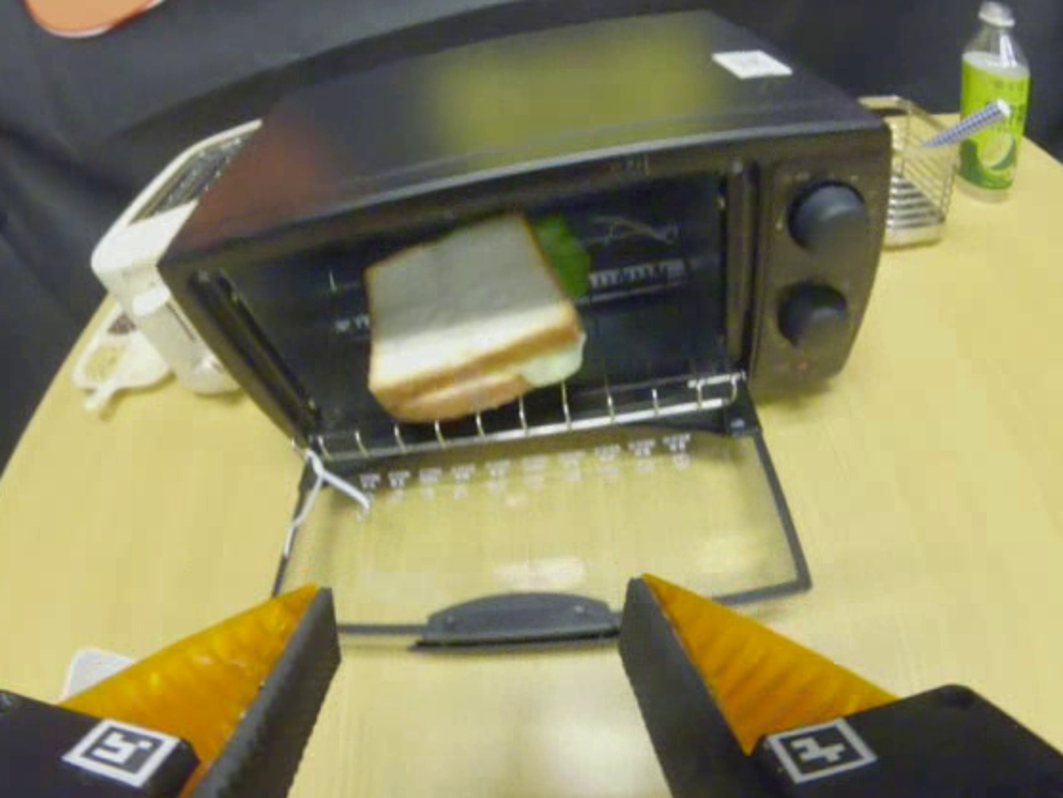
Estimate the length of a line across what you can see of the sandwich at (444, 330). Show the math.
Actual span ≈ 9.6 cm
Endpoints: (368, 359), (561, 286)
Apparent span = √((561 − 368)² + (359 − 286)²) = 206 px
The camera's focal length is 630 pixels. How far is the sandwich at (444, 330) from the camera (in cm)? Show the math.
Distance = focal length × actual span / apparent span = 630 × 9.6 / 206 = 29.4 cm
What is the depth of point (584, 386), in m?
0.32
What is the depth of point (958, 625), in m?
0.20
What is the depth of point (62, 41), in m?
0.54
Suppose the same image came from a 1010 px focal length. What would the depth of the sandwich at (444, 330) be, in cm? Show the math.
Distance = focal length × actual span / apparent span = 1010 × 9.6 / 206 = 47.1 cm
